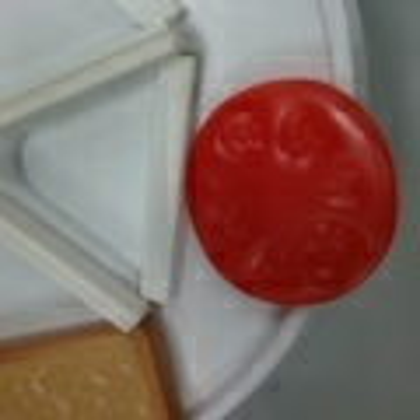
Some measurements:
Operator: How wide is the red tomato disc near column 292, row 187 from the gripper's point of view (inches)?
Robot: 2.5 inches
